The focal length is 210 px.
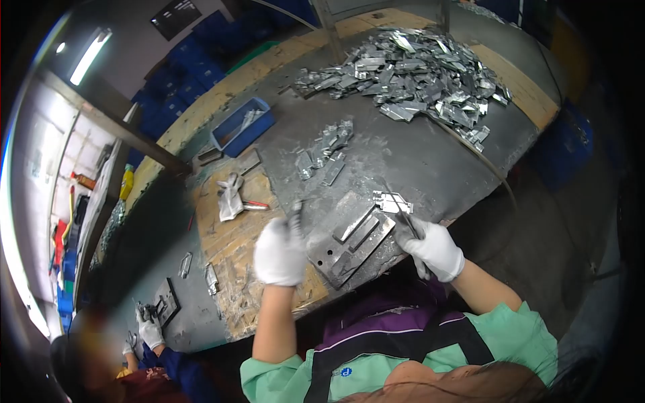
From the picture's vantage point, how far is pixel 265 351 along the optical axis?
293 millimetres

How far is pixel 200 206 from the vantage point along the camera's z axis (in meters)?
0.600

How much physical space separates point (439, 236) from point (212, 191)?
622 mm

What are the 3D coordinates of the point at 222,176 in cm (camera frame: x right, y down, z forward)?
(-29.6, -12.0, 59.5)

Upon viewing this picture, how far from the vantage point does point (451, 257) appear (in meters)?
0.251

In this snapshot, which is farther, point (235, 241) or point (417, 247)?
point (235, 241)

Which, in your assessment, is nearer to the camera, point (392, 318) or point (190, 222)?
point (392, 318)

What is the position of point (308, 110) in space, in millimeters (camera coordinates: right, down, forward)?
(-25, -322, 581)

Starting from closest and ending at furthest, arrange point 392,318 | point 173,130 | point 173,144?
point 392,318 < point 173,144 < point 173,130

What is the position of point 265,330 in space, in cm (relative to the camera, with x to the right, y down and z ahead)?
(-8.6, 19.4, 29.9)

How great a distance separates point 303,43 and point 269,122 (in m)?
0.561

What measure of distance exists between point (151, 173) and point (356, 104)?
1048mm

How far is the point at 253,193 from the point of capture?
1.753 ft

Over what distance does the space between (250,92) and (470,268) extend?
0.902m

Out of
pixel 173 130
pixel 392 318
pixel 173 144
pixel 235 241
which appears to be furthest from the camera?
pixel 173 130

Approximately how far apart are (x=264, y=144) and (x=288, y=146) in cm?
8.6

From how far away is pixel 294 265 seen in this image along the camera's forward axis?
299 millimetres

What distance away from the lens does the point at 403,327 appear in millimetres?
255

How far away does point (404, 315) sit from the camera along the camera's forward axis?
11.28 inches

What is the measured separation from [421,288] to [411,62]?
59.3 cm

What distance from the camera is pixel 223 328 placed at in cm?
44.0

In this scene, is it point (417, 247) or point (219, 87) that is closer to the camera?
point (417, 247)

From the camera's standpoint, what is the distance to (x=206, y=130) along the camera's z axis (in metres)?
0.749
